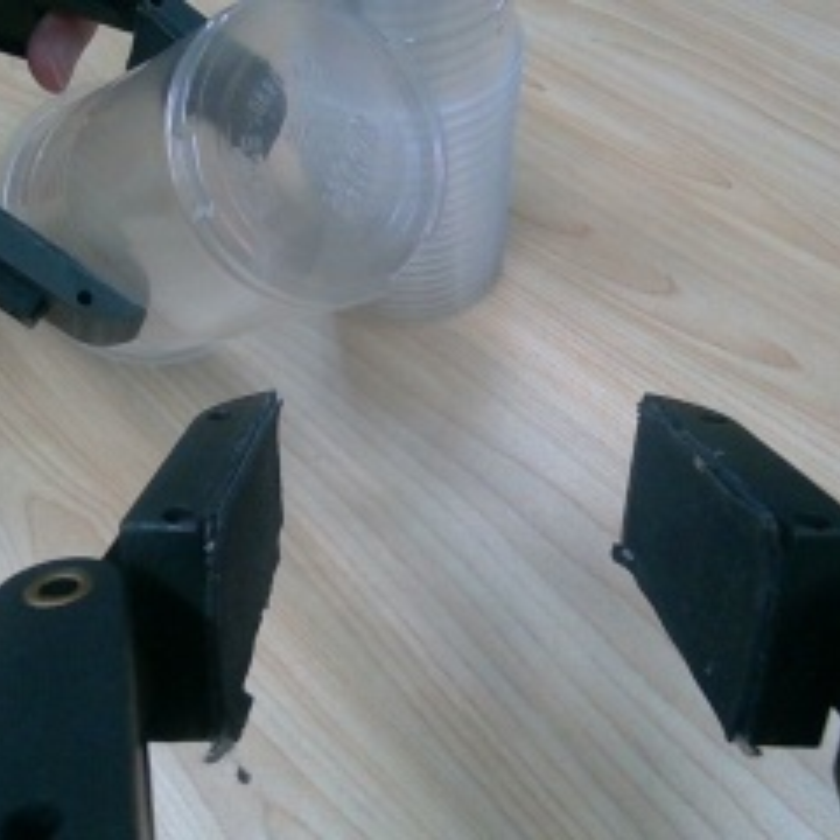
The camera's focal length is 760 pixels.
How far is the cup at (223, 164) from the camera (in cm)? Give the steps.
True size ≈ 4.5 cm
Edges: (165, 54), (301, 311)
Apparent size = √((301 - 165)² + (311 - 54)²) = 291 px
Distance = focal length · true size / apparent size = 760 · 4.5 / 291 = 11.8 cm
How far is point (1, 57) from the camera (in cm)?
38.9
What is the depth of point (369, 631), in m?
0.23
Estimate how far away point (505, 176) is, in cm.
25.1
